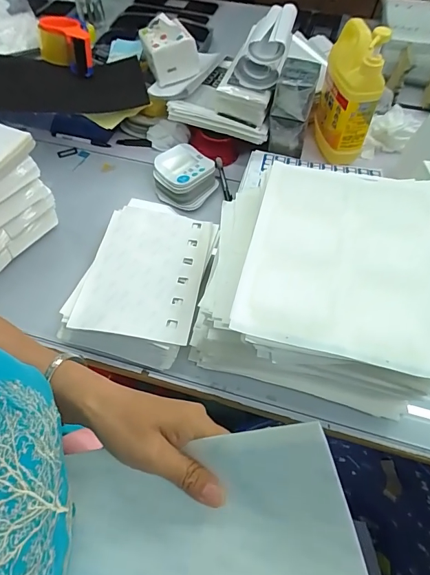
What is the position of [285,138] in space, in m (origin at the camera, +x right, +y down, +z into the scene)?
(0.129, -0.271, 0.712)

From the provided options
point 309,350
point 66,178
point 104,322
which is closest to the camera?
point 309,350

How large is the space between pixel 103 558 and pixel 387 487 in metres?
0.644

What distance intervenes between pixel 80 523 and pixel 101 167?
0.632 m

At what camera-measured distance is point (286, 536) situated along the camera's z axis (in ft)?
0.842

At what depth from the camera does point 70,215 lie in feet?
2.327

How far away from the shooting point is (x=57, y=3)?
1.020m

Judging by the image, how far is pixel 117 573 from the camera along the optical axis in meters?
0.277

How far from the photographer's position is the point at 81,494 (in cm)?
30.4

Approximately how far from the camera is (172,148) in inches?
28.87

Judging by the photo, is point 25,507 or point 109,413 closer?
point 25,507

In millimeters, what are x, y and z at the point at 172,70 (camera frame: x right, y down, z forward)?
(-75, -383, 693)

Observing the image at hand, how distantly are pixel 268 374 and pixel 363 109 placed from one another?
1.601ft

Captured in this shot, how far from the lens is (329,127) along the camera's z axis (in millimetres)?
733

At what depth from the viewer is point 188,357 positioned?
1.827 ft

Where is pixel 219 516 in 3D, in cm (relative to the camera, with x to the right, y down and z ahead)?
(0.3, 16.0, 27.3)

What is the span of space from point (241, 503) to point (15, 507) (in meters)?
0.142

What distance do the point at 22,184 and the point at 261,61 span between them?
422 millimetres

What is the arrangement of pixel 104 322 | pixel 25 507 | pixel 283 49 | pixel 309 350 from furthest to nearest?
1. pixel 283 49
2. pixel 104 322
3. pixel 309 350
4. pixel 25 507

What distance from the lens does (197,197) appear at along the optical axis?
70.1cm

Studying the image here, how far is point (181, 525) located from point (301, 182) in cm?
40.4

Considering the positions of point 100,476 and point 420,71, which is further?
point 420,71
